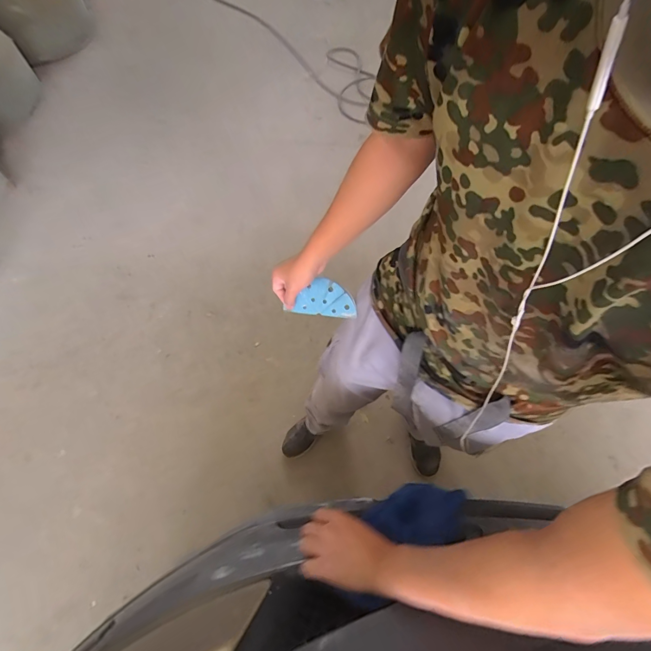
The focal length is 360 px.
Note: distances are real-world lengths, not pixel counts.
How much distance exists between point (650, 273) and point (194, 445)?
1355mm

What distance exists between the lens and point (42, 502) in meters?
1.226

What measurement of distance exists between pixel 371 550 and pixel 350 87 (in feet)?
7.469

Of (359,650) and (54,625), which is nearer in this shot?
(359,650)

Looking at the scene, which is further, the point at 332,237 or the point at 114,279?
the point at 114,279

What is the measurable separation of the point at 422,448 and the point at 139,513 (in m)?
0.976

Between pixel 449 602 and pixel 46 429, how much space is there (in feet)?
4.958

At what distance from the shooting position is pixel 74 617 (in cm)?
108.0

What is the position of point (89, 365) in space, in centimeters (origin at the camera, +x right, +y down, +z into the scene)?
(-91.5, 15.4, 138.3)

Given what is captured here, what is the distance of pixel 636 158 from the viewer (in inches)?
7.35

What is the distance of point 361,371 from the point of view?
66.7 cm

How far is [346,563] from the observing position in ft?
1.520

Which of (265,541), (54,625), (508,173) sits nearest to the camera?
(508,173)

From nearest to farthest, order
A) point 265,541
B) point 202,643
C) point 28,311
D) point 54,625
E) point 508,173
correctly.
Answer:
point 508,173 < point 202,643 < point 265,541 < point 54,625 < point 28,311

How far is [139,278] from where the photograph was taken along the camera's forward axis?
1.582 meters

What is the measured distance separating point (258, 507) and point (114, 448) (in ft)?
1.834

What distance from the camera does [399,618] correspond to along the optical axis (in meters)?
0.406

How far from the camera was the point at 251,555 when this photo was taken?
0.542m

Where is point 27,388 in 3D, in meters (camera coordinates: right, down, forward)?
(-1.129, 0.240, 1.350)

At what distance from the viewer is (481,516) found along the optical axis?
604 mm

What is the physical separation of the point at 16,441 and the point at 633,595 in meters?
1.744

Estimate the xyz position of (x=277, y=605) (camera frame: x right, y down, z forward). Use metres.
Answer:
(-0.062, 0.363, 0.462)

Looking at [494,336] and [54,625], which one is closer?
[494,336]
